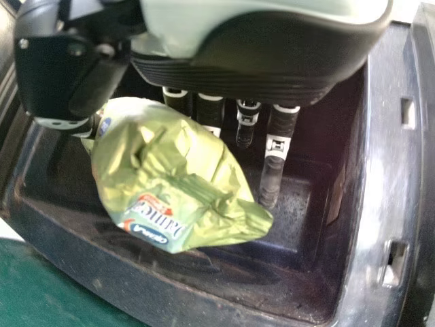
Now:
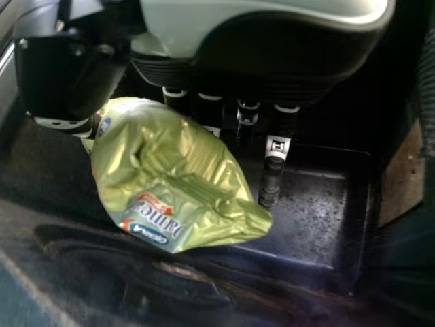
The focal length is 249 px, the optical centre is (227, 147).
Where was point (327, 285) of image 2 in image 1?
[292, 264]
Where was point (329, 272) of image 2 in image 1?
[294, 255]
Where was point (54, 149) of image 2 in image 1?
[86, 161]
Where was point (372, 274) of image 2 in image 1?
[320, 258]
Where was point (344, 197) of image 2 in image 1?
[309, 198]
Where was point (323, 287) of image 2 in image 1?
[289, 265]
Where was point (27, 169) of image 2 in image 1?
[68, 178]
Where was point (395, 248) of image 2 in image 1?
[328, 242]
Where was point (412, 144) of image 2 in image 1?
[343, 176]
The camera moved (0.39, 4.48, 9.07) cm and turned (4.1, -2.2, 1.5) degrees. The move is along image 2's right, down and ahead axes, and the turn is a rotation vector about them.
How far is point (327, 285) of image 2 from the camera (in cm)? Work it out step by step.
Same point in image 1: (292, 264)
Lens distortion: too large to triangulate
Depth: about 24.5 cm
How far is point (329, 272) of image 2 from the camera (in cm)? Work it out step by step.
Same point in image 1: (294, 255)
Lens distortion: too large to triangulate
Depth: about 25.9 cm
